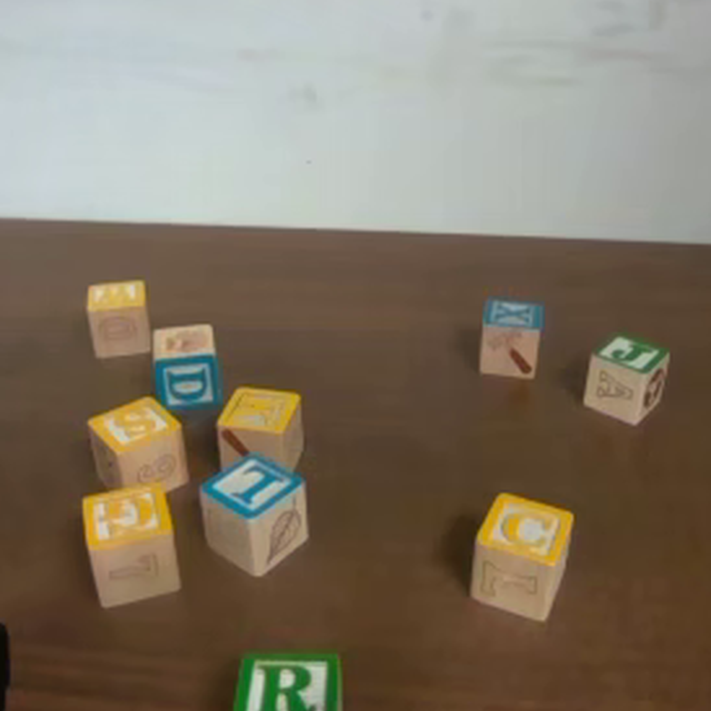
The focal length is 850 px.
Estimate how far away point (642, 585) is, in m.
0.328
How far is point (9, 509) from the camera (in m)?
0.359
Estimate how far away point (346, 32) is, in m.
0.560
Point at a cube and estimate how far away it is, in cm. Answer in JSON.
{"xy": [522, 541], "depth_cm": 30.5}
